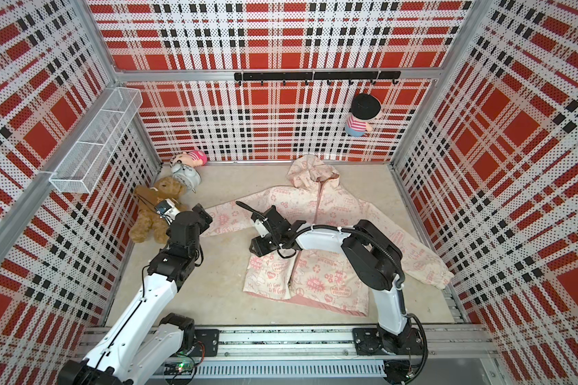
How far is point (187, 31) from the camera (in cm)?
81.8
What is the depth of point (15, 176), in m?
0.568
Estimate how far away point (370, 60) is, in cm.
89.8
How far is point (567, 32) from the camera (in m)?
0.555
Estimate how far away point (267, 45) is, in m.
0.855
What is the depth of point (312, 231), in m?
0.652
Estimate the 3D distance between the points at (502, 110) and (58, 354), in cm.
139.7
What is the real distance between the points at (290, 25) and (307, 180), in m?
0.568
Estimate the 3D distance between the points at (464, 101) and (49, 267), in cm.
134.5
